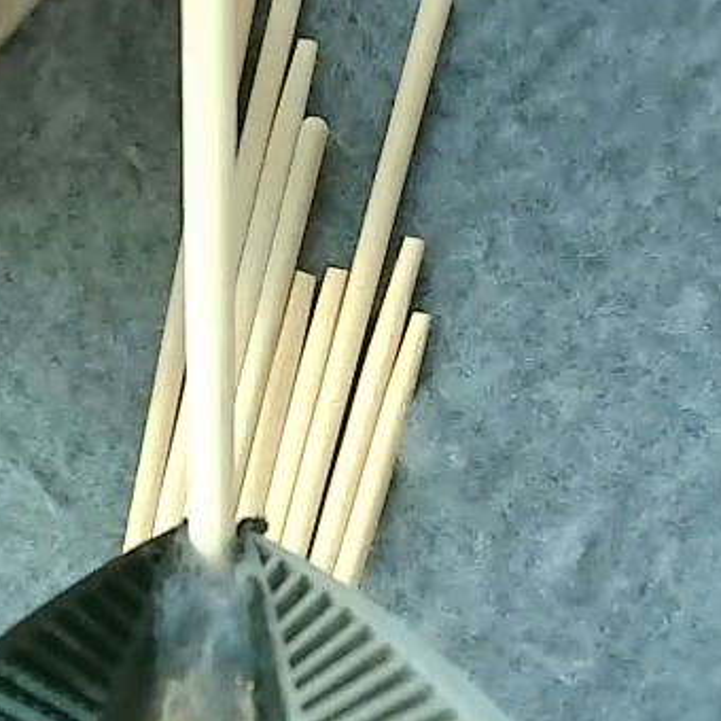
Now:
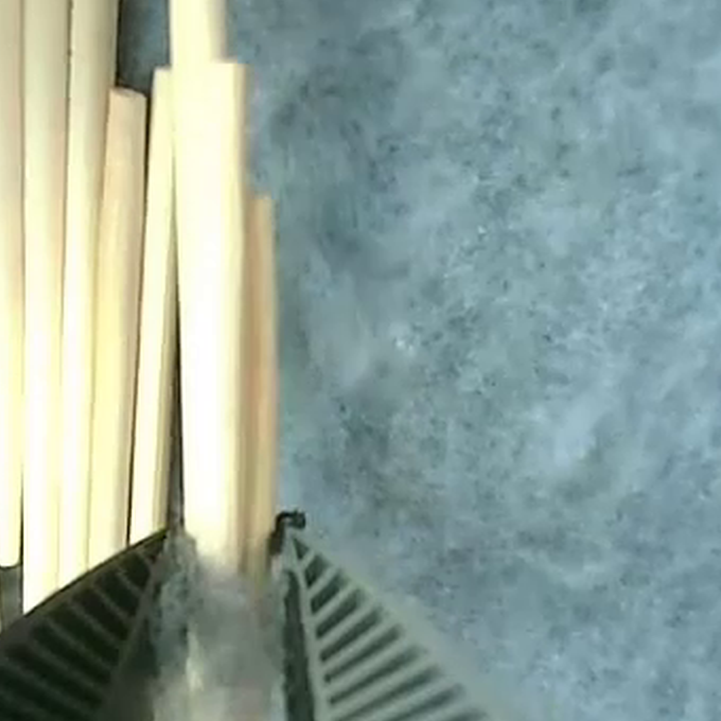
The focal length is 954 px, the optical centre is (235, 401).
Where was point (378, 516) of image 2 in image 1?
[422, 599]
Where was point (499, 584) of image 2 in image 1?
[507, 672]
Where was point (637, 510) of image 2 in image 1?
[616, 627]
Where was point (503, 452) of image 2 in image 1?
[517, 562]
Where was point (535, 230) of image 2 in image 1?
[551, 401]
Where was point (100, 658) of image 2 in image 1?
on the gripper
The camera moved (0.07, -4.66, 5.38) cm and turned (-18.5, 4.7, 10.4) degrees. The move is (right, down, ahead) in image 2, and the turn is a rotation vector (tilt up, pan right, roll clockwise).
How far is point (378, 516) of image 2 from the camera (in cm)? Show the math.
Same point in image 1: (422, 599)
Lens distortion: small
Corrected for the turn = (422, 599) rotated by (18.5, -4.7, -10.4) degrees = (344, 259)
Parallax in y = 259 - 516 = -257 px
Pixels from centre = 259 - 401 = -142 px
Depth = (focal length * move down - pixels from centre * move ahead) / parallax = (954 * (-4.66) - (-142) * 5.38) / (-257) = (-4445.64 - (-763.96)) / (-257) = -3681.68 / (-257) = 14.3 cm
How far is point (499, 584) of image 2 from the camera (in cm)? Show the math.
Same point in image 1: (507, 672)
Lens distortion: small
Corrected for the turn = (507, 672) rotated by (18.5, -4.7, -10.4) degrees = (432, 313)
Parallax in y = 313 - 584 = -271 px
Pixels from centre = 313 - 401 = -88 px
Depth = (focal length * move down - pixels from centre * move ahead) / parallax = (954 * (-4.66) - (-88) * 5.38) / (-271) = (-4445.64 - (-473.44)) / (-271) = -3972.2 / (-271) = 14.7 cm
